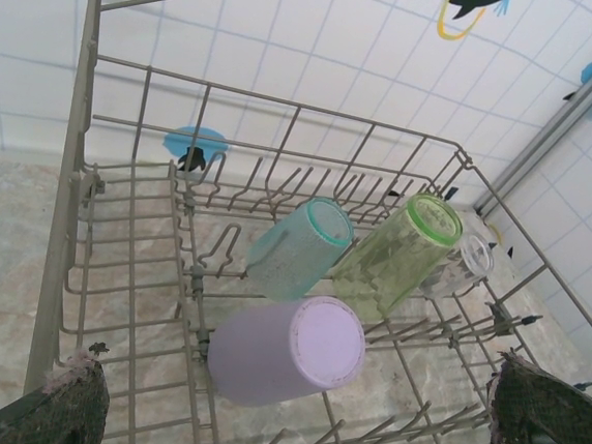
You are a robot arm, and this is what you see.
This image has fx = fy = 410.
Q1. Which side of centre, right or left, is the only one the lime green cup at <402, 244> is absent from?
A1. left

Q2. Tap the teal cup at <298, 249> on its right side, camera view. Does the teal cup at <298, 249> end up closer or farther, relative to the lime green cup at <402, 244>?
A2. farther

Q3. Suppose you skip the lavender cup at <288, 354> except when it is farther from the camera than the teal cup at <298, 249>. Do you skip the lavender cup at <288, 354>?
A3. yes

